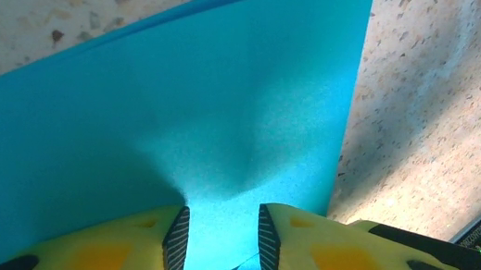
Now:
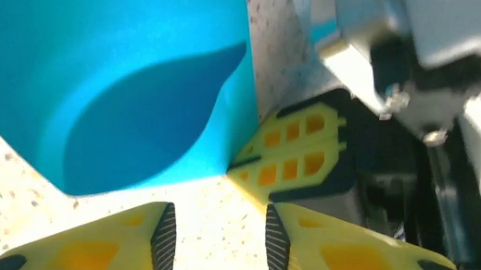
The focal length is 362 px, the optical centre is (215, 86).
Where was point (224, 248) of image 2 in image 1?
out of view
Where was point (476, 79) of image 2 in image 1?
out of view
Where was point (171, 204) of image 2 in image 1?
on the gripper
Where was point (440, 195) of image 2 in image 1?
out of view
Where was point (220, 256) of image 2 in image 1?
out of view
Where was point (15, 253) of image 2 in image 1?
on the gripper
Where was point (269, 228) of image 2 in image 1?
on the gripper
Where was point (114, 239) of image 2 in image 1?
on the gripper
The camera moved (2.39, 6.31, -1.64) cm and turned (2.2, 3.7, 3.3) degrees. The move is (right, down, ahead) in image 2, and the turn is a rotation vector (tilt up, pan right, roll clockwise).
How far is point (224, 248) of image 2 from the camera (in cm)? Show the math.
Same point in image 1: out of view, so can't triangulate
Depth ≈ 22.1 cm
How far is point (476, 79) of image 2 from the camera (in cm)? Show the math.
Same point in image 1: out of view, so can't triangulate
Depth ≈ 8.4 cm
